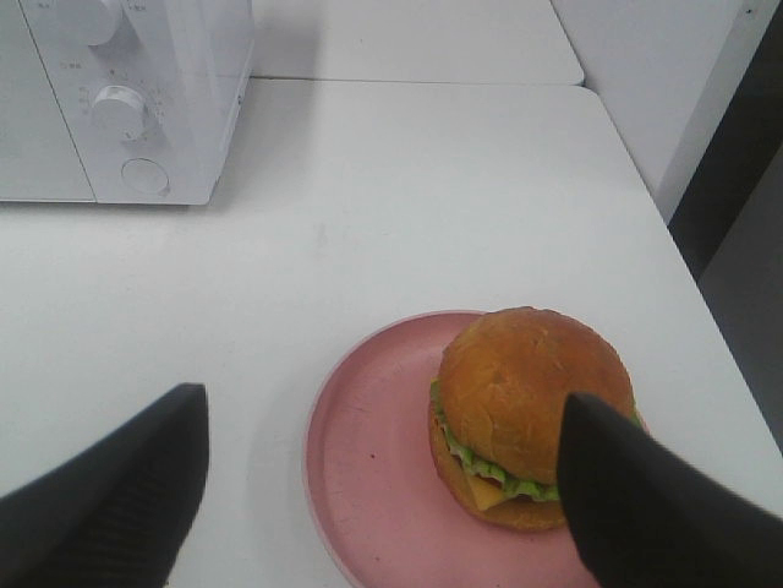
From the tips of the fingers, how far is it to the round button at x=144, y=177? In centimetres, please.
43.0
What move in the plane perpendicular to the gripper's axis makes the tool tip face the pink plate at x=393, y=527 head-on? In centimetres, please. Count right and up as positive.
(+0.4, -18.5)
Range to the burger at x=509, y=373? In centimetres, please.
30.7
How far must I push the gripper forward so the fingertips line up with the pink plate? In centimetres, please.
17.1
Tell me the sideways distance I'd have to cover to line up with the burger. In centimetres, please. Use signs: + is right.
+6.2
